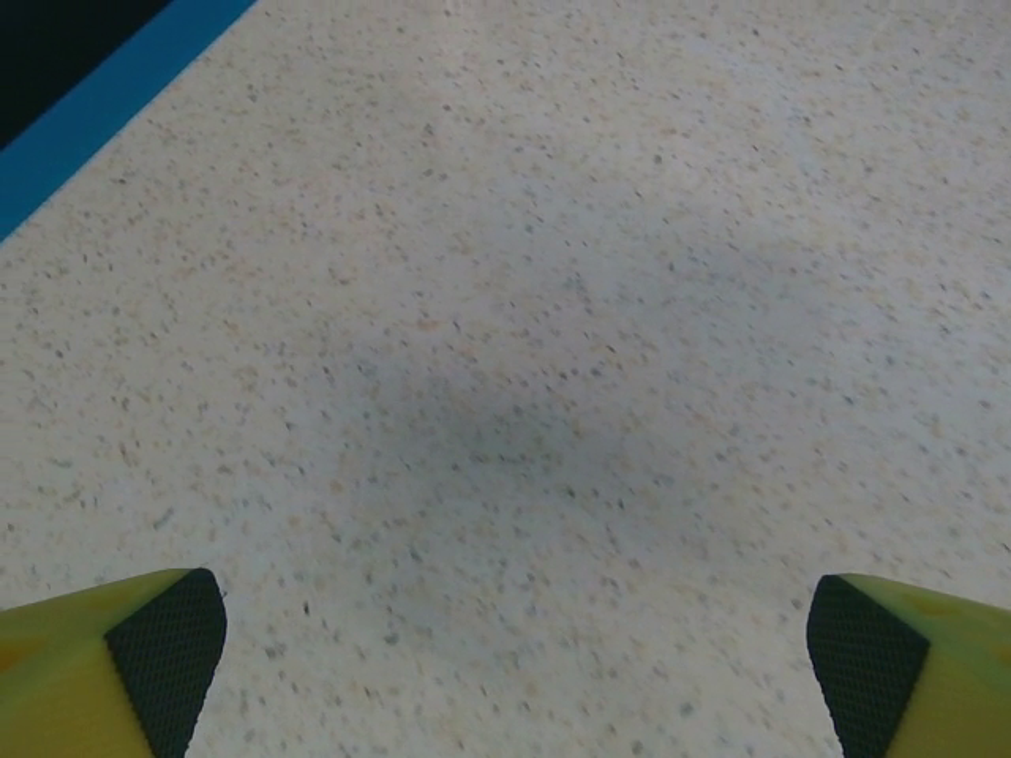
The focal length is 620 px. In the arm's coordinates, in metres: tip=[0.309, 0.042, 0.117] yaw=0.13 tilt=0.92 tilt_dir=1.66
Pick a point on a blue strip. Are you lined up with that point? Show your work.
Blue strip: at (48, 153)
Spot straight below the gripper: (495, 640)
Offset right in the image ≈ -0.206 m
Offset up in the image ≈ 0.198 m
Image right, in the arm's axes = (cos(yaw), sin(yaw)) = (cos(0.13), sin(0.13)) = (0.992, 0.130)
Image up, in the arm's axes = (-sin(yaw), cos(yaw)) = (-0.130, 0.992)
Move = offset right * image right + offset up * image up = -0.206 * (0.992, 0.130) + 0.198 * (-0.130, 0.992) = (-0.230, 0.170) m
Target = tip + move = (0.309, 0.042) + (-0.230, 0.170) = (0.079, 0.212) m
Length of the move = sqrt((-0.230)^2 + 0.170^2) = 0.286 m
Lined up (within 0.02 m)? 0.286 >= 0.02, so no
